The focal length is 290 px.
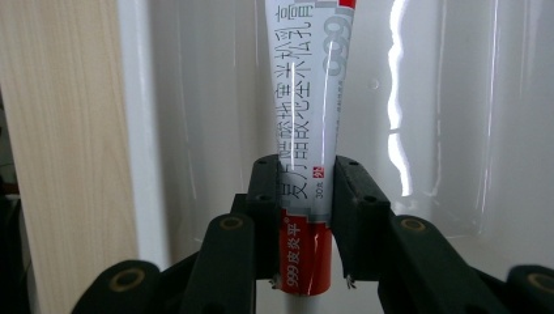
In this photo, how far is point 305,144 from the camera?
86 mm

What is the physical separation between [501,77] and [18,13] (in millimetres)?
323

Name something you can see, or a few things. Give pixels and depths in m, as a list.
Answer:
- ointment tube (307, 151): 0.086 m

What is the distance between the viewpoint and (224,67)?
0.192 m

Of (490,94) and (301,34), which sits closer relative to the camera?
(301,34)

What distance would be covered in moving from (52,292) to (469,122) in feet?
1.066

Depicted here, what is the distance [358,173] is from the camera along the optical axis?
8.6 centimetres

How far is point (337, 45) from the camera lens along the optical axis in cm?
8.0

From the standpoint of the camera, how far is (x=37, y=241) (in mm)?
209

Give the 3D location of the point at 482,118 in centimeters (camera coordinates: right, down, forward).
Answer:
(13.8, -2.6, 18.8)

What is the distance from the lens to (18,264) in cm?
28.8

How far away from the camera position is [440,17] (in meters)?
0.181

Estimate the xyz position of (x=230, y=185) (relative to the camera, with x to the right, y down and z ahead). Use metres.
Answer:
(-0.032, 0.020, 0.199)

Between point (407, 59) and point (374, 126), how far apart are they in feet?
0.157

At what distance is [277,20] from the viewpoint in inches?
3.14

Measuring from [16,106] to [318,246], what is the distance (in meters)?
0.232

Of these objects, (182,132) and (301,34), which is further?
(182,132)
